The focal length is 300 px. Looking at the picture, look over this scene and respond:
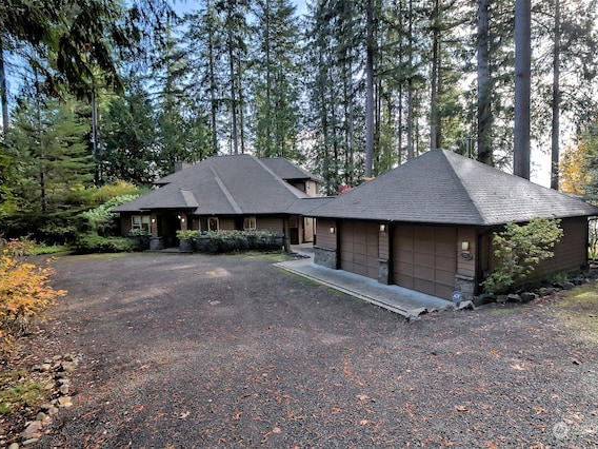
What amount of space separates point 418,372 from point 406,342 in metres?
1.18

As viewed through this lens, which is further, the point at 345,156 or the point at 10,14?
the point at 345,156

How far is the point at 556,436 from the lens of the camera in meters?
3.07

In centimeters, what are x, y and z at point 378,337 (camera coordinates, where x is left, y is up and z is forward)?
(-155, -222, 590)

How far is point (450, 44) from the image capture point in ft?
55.5

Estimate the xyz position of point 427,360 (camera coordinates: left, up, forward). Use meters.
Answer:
(-2.03, -2.15, 4.76)

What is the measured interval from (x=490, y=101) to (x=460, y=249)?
25.7ft

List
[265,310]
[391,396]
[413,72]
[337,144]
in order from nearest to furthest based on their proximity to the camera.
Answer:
[391,396], [265,310], [413,72], [337,144]

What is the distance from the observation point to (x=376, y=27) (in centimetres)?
1548

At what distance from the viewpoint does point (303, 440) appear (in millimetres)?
3183

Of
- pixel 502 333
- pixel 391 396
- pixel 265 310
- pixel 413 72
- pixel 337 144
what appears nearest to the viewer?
pixel 391 396

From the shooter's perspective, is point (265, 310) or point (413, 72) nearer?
point (265, 310)

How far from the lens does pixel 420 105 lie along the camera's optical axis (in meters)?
23.3

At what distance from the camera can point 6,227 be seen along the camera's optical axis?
16.9 metres

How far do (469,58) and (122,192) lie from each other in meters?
23.5

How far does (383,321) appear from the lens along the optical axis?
686 centimetres

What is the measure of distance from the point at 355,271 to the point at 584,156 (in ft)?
26.5

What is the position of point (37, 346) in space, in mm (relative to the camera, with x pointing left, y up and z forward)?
(5174, -2403, 5819)

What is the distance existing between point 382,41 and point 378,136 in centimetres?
742

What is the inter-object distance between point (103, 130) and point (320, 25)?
71.2 ft

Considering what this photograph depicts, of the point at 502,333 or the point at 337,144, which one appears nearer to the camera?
the point at 502,333

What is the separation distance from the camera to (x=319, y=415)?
3.57 meters

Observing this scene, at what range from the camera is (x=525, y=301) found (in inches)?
291
